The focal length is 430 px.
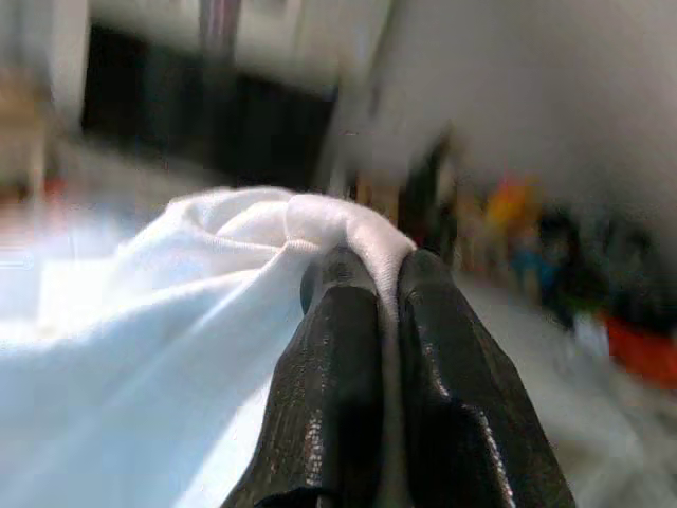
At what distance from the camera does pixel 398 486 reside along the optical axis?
0.208 ft

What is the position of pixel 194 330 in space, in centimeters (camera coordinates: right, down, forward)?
(-3.5, 2.0, 10.7)

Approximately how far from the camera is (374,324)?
71 mm

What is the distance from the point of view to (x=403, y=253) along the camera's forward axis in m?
0.089

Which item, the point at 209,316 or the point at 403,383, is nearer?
the point at 403,383

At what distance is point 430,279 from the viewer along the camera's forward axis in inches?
3.00

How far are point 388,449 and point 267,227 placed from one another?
0.071 meters

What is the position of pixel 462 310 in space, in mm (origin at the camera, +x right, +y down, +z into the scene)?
(21, 10, 72)

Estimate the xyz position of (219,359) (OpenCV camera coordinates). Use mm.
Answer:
(-28, 26, 104)

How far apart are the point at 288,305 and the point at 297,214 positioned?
0.073 ft

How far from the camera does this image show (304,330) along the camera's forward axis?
0.227ft

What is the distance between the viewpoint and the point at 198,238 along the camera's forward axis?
12.2 centimetres

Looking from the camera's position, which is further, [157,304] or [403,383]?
[157,304]

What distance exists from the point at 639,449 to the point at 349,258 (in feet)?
3.577

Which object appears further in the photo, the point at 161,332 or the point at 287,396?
the point at 161,332

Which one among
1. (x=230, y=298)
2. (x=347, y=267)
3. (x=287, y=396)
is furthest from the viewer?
(x=230, y=298)

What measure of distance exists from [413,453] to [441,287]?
0.027 metres

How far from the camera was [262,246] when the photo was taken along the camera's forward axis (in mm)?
120

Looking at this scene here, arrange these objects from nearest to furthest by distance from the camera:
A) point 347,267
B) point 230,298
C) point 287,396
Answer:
point 287,396 < point 347,267 < point 230,298

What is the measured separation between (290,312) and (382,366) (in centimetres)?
4.2

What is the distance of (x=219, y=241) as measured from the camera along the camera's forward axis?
0.398 feet

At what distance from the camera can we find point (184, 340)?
0.350 feet
